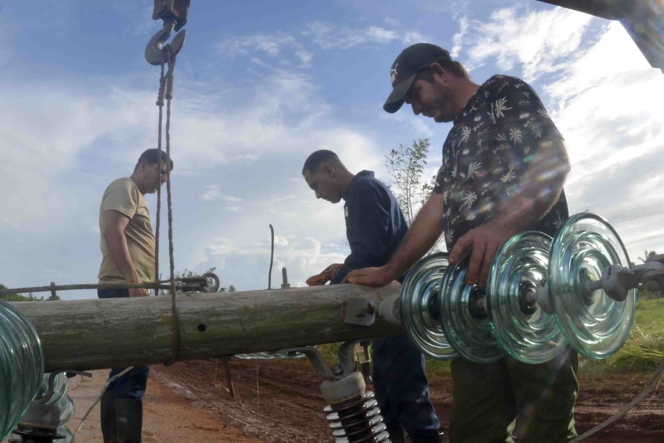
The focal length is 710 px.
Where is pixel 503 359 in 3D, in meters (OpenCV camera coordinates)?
(0.77, 0.62, 3.18)

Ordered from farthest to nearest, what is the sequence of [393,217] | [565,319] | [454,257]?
[393,217], [454,257], [565,319]

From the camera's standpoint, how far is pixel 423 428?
4087 millimetres

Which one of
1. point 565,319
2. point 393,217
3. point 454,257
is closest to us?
point 565,319

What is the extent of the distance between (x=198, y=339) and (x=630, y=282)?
66.9 inches

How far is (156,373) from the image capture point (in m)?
13.8

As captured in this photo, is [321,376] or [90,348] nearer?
[90,348]

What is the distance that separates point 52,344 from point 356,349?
1910 millimetres

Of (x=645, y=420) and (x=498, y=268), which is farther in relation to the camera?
(x=645, y=420)

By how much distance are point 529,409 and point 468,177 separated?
1066 mm

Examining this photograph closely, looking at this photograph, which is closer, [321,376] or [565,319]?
[565,319]

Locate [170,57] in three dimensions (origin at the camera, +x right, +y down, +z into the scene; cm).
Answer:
(-70, -71, 306)

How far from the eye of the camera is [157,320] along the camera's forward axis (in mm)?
2877

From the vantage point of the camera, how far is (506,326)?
2.66 meters

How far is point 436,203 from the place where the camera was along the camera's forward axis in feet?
11.9

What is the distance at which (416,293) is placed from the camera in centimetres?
307

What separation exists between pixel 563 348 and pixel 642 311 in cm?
1466

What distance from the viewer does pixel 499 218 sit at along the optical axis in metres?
2.88

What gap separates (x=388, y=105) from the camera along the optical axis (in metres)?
3.74

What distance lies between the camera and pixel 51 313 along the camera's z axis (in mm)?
2718

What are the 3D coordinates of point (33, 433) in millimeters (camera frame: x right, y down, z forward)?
(-1246, 883, 2950)

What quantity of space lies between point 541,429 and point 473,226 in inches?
36.2

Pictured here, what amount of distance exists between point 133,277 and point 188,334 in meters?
2.23
